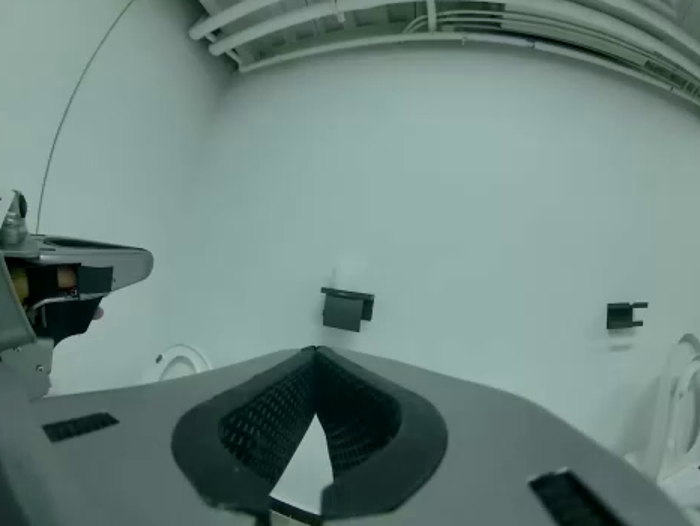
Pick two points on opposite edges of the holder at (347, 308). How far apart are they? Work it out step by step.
True size ≈ 13.2 cm
Edges: (342, 330), (348, 292)
Size in the image = √((348 − 342)² + (330 − 292)²) = 38 px
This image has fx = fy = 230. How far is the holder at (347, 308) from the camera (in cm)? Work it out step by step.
Distance = focal length × true size ÷ size in the image = 230 × 13.2 ÷ 38 = 79.9 cm
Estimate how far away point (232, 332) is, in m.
0.995
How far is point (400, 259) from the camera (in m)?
0.829
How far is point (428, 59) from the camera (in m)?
1.011
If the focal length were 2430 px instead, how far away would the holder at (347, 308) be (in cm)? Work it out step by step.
Distance = focal length × true size ÷ size in the image = 2430 × 13.2 ÷ 38 = 844.1 cm
